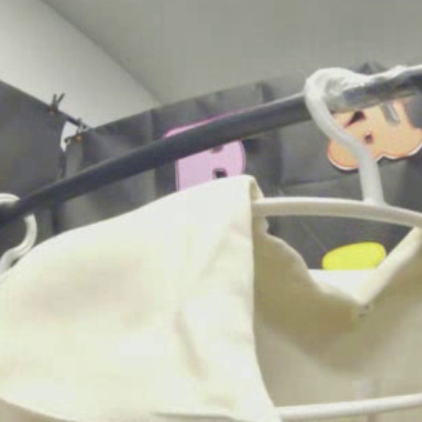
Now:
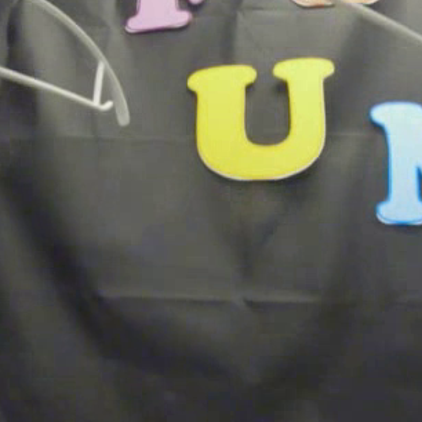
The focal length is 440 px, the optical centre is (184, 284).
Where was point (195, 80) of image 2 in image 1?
hidden
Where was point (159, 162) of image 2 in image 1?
hidden
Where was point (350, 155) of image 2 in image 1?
hidden
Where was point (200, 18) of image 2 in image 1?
hidden
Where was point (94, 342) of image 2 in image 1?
out of view
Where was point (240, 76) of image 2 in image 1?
hidden
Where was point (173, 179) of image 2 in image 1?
hidden
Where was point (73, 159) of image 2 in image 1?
hidden
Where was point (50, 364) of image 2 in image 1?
out of view
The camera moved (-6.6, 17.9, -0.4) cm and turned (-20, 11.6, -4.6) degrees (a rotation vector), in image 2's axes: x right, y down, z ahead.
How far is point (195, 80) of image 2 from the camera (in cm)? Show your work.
In image 1: hidden, so can't triangulate
Estimated depth ~ 89.9 cm
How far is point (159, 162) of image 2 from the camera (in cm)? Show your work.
In image 1: hidden, so can't triangulate
Estimated depth ~ 90.6 cm
